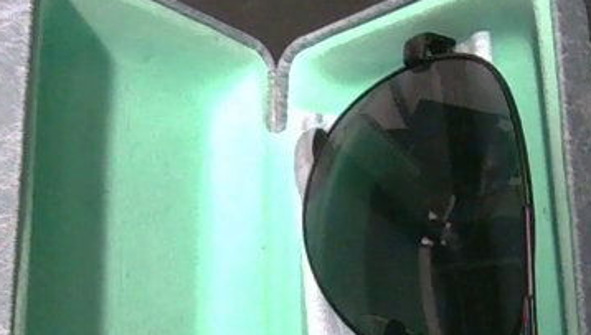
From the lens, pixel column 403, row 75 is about 14.0 cm away.
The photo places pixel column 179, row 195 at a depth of 15.6 cm.
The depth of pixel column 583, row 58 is 13.1 cm.
